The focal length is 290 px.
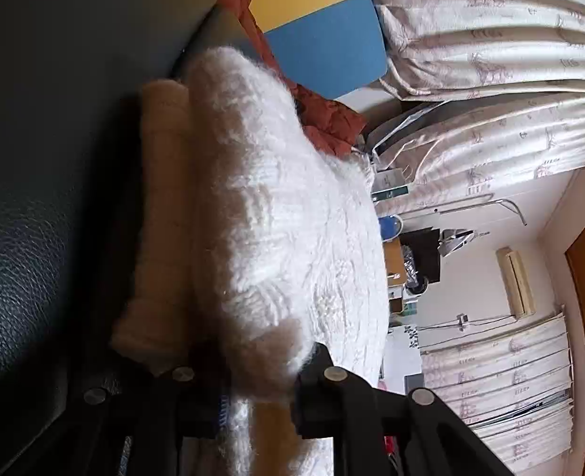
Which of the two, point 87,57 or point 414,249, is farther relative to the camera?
point 414,249

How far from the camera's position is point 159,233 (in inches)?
4.36

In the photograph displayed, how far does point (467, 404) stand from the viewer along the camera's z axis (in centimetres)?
222.1

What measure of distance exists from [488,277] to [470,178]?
1.787m

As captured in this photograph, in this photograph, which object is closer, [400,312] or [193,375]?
[193,375]

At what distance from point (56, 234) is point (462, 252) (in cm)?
346.9

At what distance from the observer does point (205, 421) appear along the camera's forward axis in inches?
2.49

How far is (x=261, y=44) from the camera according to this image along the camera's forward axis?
53.6 cm

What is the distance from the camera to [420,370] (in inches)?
98.16

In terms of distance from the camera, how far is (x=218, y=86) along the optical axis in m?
0.116

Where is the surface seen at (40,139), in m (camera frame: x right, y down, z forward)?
(-0.093, -0.038, 0.074)

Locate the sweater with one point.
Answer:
[274,217]

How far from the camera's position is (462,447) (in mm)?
51

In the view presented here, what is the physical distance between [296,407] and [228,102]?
11.8 cm

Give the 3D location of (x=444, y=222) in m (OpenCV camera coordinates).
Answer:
(1.299, -0.134, 2.251)

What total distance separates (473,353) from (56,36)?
3.381m

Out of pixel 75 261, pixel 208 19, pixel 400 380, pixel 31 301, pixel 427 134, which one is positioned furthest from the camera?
pixel 400 380

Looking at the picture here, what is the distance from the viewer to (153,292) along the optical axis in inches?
4.06
